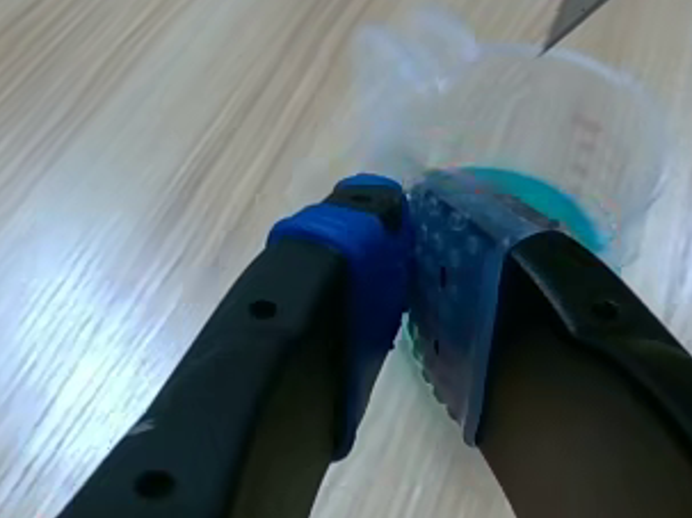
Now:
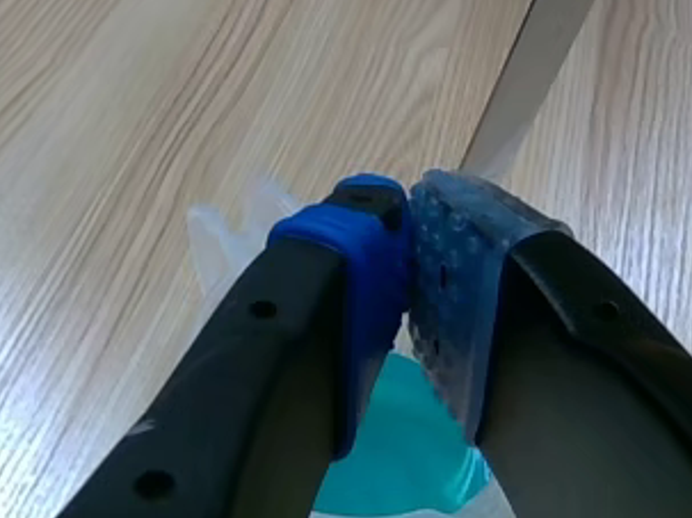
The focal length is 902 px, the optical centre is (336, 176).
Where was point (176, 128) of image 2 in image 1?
[333, 3]
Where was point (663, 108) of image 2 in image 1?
out of view
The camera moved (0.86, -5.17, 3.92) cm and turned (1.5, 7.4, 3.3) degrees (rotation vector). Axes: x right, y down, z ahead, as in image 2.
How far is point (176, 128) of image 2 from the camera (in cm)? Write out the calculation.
Match in image 1: (333, 3)
Lens distortion: small
With the camera's turn undone = (333, 3) rotated by (-1.5, -7.4, -3.3) degrees = (207, 30)
Parallax in y = 30 - 128 = -98 px
Pixels from centre = 30 - 176 = -146 px
Depth = (focal length · move down - pixels from centre · move ahead) / parallax = (902 · (-5.17) - (-146) · 3.92) / (-98) = (-4663.34 - (-572.32)) / (-98) = -4091.02 / (-98) = 41.7 cm
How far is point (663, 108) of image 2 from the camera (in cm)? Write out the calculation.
Match in image 1: out of view, so can't triangulate
Estimated depth ≈ 44.9 cm
